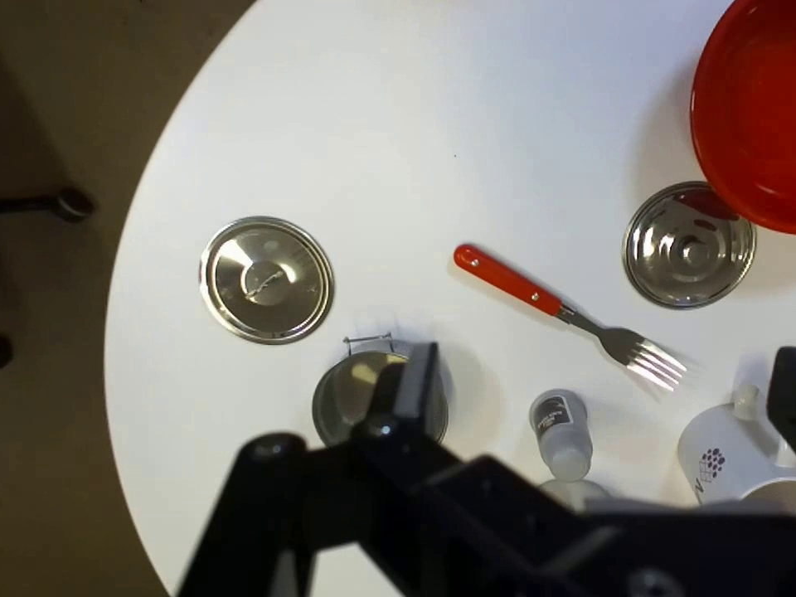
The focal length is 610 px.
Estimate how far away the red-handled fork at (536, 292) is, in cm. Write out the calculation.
True size ≈ 20.3 cm
Endpoints: (458, 246), (680, 379)
Apparent size = √((680 - 458)² + (379 - 246)²) = 259 px
Depth = focal length · true size / apparent size = 610 · 20.3 / 259 = 47.8 cm
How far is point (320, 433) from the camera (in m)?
0.459
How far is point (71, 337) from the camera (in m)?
1.397
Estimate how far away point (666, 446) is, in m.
0.496
